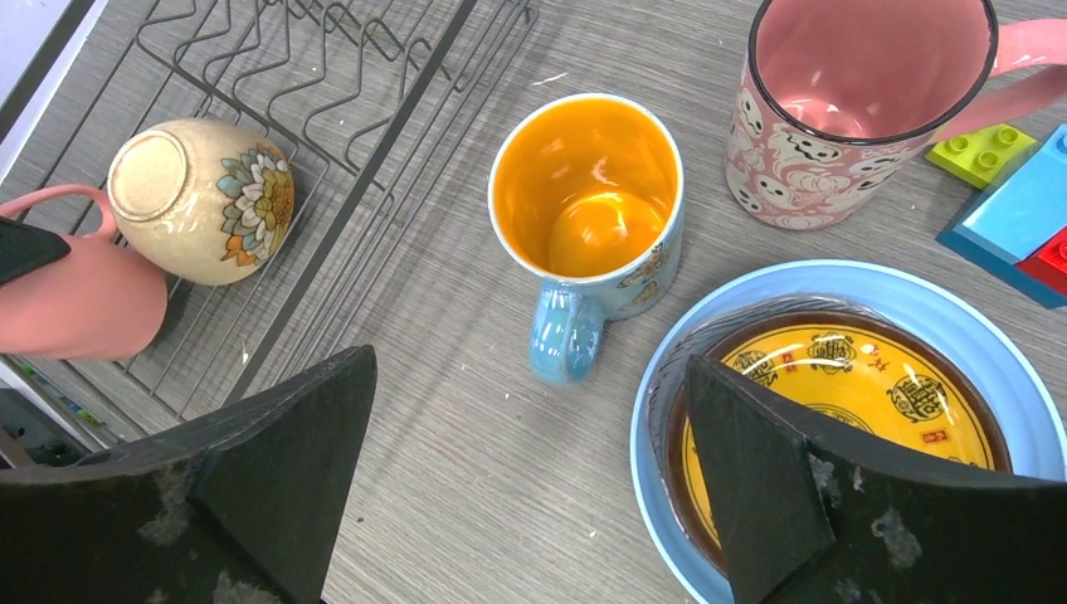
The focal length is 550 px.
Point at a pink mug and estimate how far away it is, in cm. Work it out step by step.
Location: (868, 69)
Edges: (734, 115), (1024, 115)
Span in the image = 1024 - 734 = 290 px
Physical span ≈ 13.0 cm
Distance from the camera = focal length · physical span / span in the image = 550 · 13.0 / 290 = 24.7 cm
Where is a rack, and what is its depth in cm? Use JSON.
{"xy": [354, 78], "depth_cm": 41.0}
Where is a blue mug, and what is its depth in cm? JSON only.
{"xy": [586, 179], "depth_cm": 31.3}
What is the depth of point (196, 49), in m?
0.454
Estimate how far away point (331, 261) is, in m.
0.388
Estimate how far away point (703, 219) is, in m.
0.331
